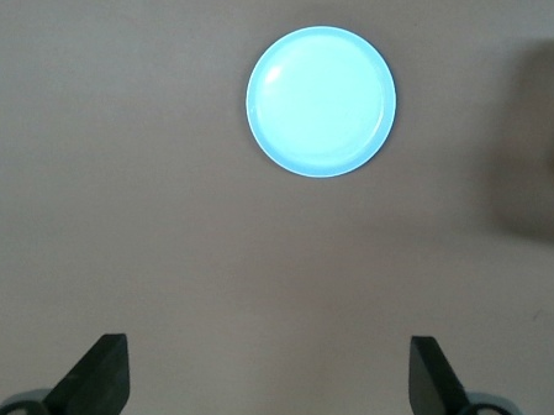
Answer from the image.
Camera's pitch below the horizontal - 76°
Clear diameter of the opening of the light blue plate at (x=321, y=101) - 0.168 m
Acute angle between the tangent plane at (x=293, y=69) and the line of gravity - 89°
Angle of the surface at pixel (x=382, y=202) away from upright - 90°
